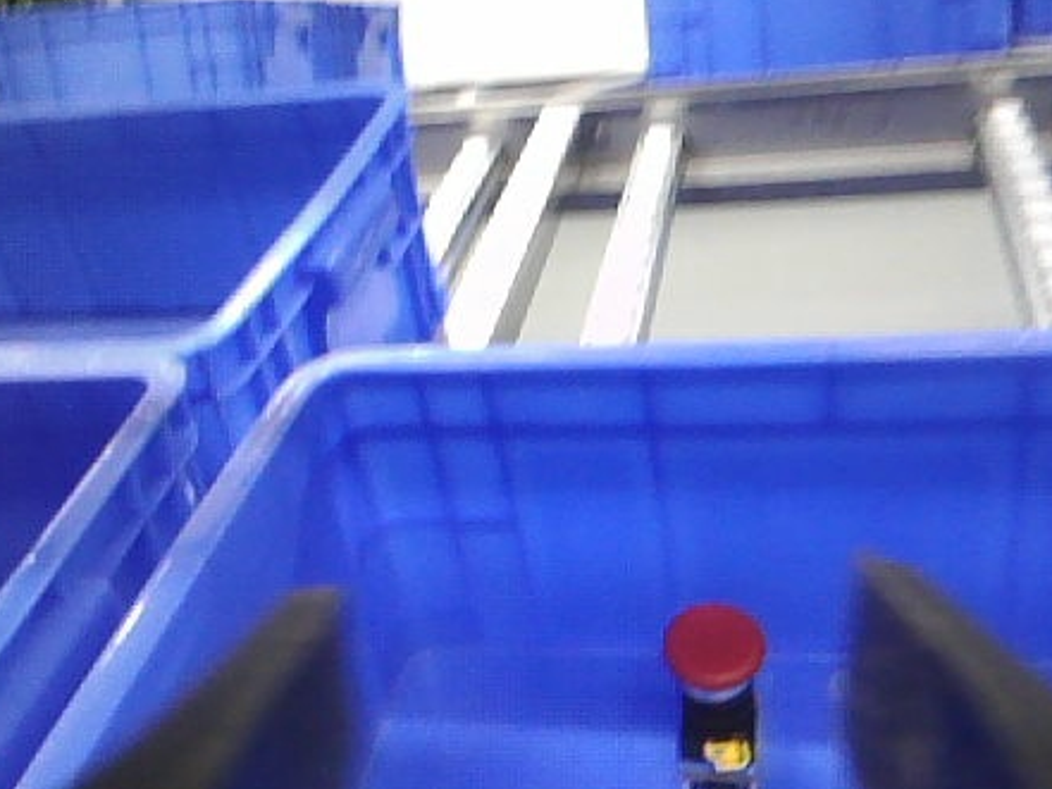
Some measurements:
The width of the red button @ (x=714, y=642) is 3.6 centimeters.
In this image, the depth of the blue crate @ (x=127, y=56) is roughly 151.3 centimeters.
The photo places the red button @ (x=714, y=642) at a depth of 43.0 centimeters.
